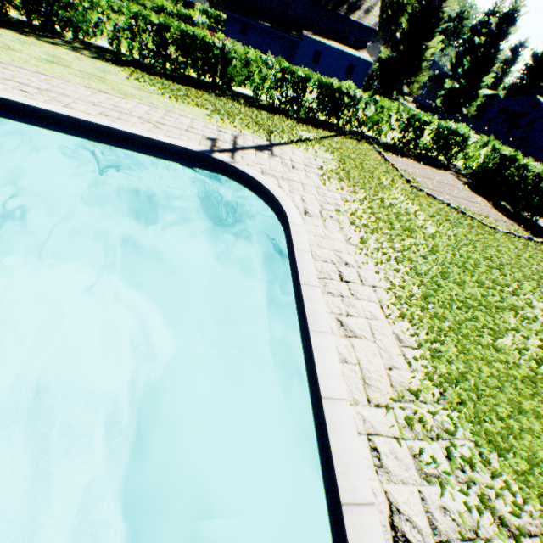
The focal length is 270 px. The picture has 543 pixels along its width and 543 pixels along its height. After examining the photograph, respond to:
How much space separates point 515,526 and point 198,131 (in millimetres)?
9112

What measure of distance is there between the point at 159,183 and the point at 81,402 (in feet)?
16.9

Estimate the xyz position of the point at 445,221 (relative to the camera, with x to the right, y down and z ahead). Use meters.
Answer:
(5.21, -1.48, 8.11)

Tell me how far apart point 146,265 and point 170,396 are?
3.81m

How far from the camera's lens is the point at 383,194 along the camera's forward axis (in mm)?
8289

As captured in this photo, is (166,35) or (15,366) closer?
(15,366)

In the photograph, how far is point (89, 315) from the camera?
581 cm

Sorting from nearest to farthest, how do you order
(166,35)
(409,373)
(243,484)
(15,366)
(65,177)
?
(409,373), (243,484), (15,366), (65,177), (166,35)

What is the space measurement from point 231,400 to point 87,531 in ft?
8.31

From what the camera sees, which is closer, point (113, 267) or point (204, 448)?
point (204, 448)

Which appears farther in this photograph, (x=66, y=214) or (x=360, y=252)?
(x=66, y=214)

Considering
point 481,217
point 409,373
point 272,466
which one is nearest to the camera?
point 409,373

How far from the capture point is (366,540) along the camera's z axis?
2.05m

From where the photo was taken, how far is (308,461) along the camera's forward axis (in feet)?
9.68

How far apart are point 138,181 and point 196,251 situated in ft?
8.29

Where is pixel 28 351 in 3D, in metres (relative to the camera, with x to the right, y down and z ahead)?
(-4.40, 1.45, 4.91)

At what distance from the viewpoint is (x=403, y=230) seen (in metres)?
6.59

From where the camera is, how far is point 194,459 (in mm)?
4387

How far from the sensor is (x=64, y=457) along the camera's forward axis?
3957mm

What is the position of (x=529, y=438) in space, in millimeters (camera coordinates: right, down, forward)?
(2985, 1926, 3137)

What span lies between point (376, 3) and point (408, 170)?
147 feet

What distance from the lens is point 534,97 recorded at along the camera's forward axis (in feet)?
126

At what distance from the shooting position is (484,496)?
2580 mm
